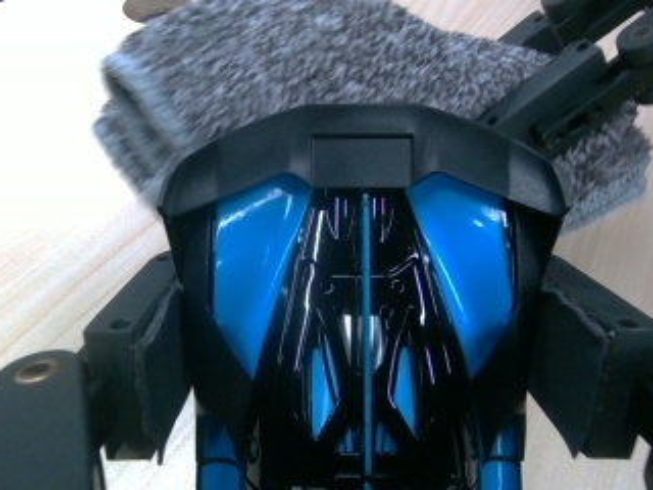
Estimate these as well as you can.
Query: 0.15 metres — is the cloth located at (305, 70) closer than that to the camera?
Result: yes
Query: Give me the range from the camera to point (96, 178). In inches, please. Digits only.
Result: 8.7
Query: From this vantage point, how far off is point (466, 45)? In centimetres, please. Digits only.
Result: 12.0
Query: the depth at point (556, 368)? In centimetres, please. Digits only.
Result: 7.3
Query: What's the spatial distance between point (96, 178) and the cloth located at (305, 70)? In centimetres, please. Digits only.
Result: 15.7
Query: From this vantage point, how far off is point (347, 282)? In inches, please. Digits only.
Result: 2.9
